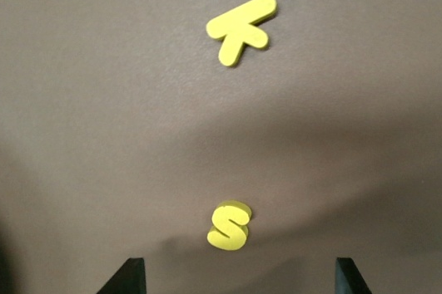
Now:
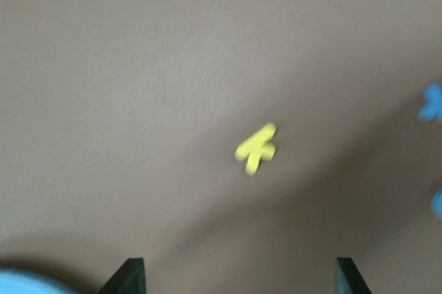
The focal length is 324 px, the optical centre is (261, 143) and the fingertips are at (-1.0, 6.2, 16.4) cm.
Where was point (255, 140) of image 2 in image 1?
[238, 17]
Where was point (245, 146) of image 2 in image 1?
[221, 21]
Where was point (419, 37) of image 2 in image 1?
out of view
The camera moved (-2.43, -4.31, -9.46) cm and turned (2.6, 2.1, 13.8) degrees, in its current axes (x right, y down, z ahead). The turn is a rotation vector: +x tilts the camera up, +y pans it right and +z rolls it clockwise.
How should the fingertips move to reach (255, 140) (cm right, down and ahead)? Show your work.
In image 1: (238, 17)
Lens distortion: small
Corrected for the turn = (238, 17) rotated by (-2.6, -2.1, -13.8) degrees = (199, 43)
Shift in y = 43 − 140 = -97 px
Pixels from centre = 43 − 143 = -100 px
Depth = (focal length × move down − pixels from centre × move ahead) ÷ shift = (324 × (-4.31) − (-100) × (-9.46)) ÷ (-97) = (-1396.44 − 946) ÷ (-97) = -2342.44 ÷ (-97) = 24.1 cm
Right of the camera = (x − centre x) × depth ÷ focal length = (255 − 261) × 24.1 ÷ 324 = -0.4 cm
Down from the camera = (y − centre y) × depth ÷ focal length = (140 − 143) × 24.1 ÷ 324 = -0.2 cm
Offset = (right, down, depth) − fingertips = (-0.4, -0.2, 24.1) − (-1.0, 6.2, 16.4) = (0.6, -6.4, 7.7) cm
Between the fingers? no
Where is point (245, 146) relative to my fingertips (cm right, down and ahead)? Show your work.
In image 1: (221, 21)
Lens distortion: small
Corrected for the turn = (221, 21) rotated by (-2.6, -2.1, -13.8) degrees = (184, 51)
Shift in y = 51 − 146 = -95 px
Pixels from centre = 51 − 143 = -92 px
Depth = (focal length × move down − pixels from centre × move ahead) ÷ shift = (324 × (-4.31) − (-92) × (-9.46)) ÷ (-95) = (-1396.44 − 870.32) ÷ (-95) = -2266.76 ÷ (-95) = 23.9 cm
Right of the camera = (x − centre x) × depth ÷ focal length = (245 − 261) × 23.9 ÷ 324 = -1.2 cm
Down from the camera = (y − centre y) × depth ÷ focal length = (146 − 143) × 23.9 ÷ 324 = 0.2 cm
Offset = (right, down, depth) − fingertips = (-1.2, 0.2, 23.9) − (-1.0, 6.2, 16.4) = (-0.2, -6.0, 7.5) cm
Between the fingers? no
